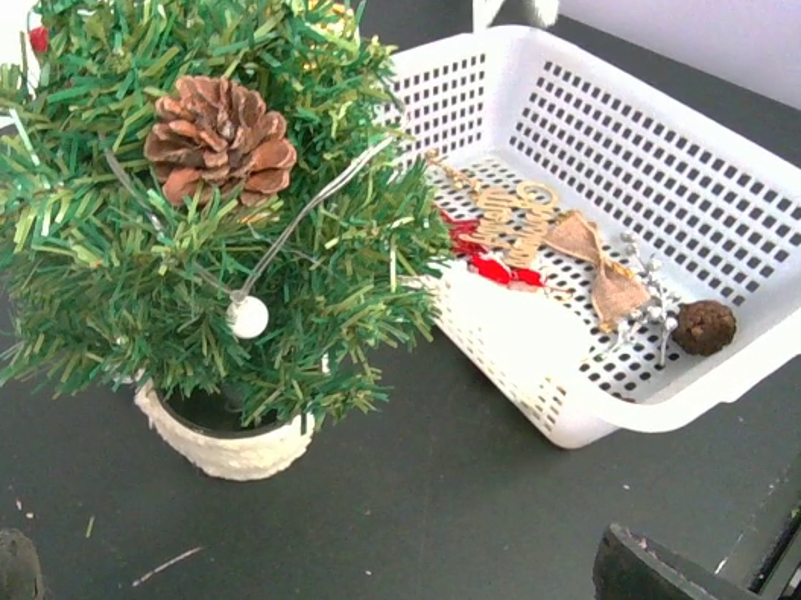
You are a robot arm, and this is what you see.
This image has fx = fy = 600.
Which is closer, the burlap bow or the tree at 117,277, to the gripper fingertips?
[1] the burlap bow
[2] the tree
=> [2] the tree
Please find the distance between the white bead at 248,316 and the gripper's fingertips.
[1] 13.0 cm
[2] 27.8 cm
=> [1] 13.0 cm
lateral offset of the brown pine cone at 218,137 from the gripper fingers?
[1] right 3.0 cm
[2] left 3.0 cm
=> [2] left 3.0 cm
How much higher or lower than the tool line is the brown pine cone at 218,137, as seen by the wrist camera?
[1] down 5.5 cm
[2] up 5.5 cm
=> [2] up 5.5 cm
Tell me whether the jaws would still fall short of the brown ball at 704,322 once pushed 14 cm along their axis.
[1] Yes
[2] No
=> [1] Yes
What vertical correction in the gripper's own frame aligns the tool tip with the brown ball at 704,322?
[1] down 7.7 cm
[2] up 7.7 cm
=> [1] down 7.7 cm
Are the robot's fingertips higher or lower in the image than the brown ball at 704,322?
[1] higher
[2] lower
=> [2] lower
